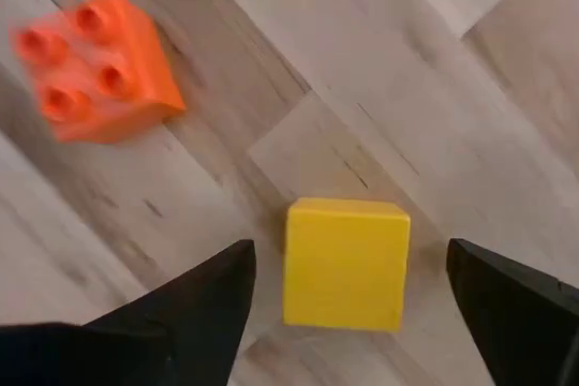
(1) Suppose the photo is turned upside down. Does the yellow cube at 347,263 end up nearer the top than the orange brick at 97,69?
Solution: yes
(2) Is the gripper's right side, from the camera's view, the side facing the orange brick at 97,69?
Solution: no
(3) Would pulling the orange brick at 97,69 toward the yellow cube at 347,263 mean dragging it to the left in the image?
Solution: no
